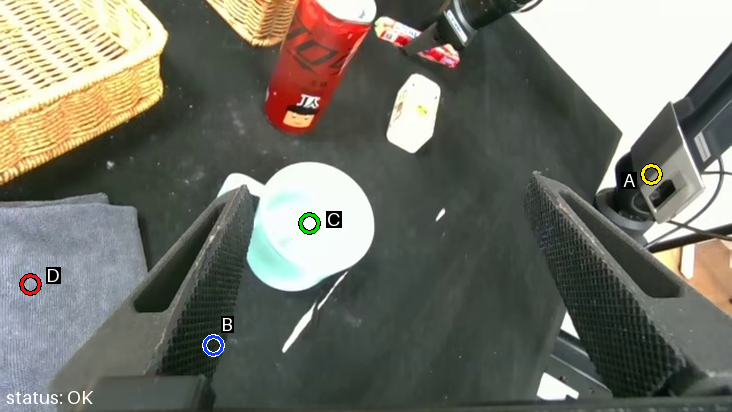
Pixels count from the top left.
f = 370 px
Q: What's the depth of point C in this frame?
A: About 243 mm.
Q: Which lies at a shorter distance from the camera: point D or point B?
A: Point B is nearer.
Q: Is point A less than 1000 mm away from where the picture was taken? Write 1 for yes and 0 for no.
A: 1
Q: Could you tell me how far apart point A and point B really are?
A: approx 529 mm
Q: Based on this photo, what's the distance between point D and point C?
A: They're about 173 mm apart.
